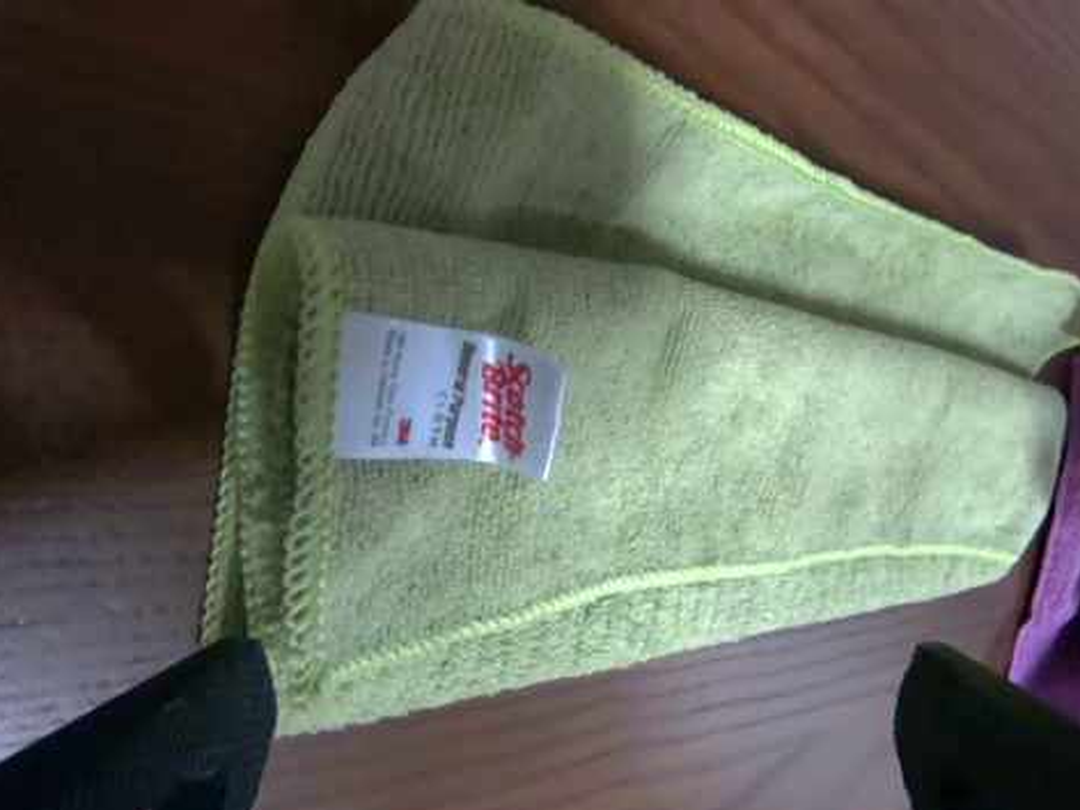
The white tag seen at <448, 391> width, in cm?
2.0 centimetres
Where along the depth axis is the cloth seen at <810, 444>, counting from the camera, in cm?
20.1 centimetres
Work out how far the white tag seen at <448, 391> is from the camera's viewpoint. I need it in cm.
11.8 centimetres
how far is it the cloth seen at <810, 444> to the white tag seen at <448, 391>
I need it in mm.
118 millimetres
